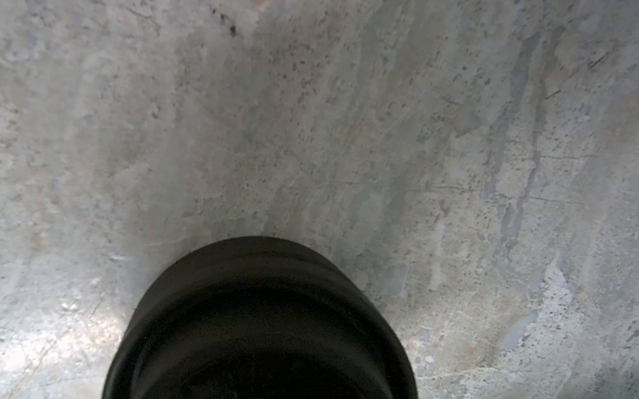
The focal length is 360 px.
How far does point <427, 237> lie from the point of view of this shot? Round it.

Approx. 14 cm

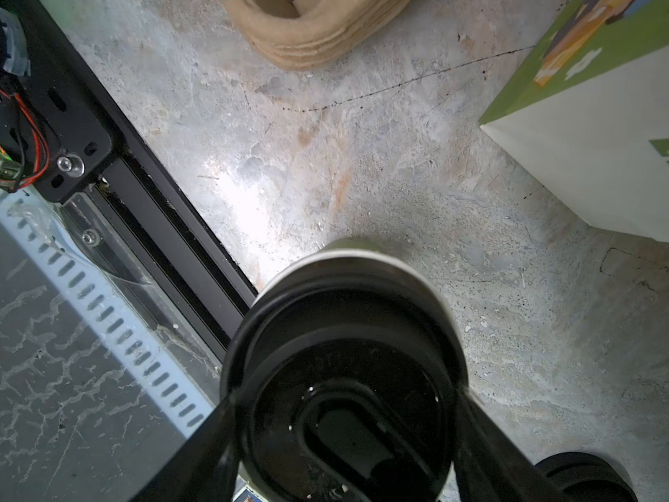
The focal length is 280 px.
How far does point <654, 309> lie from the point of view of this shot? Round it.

Approx. 21 cm

